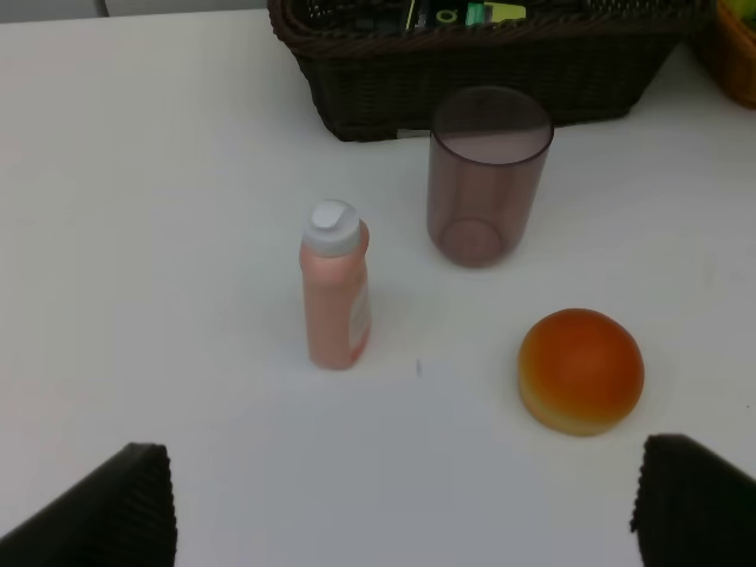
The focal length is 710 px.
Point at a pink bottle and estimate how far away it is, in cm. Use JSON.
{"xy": [336, 289], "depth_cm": 35.2}
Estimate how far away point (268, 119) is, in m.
0.544
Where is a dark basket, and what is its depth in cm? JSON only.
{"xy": [473, 72], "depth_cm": 48.4}
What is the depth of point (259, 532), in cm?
36.1
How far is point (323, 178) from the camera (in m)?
0.510
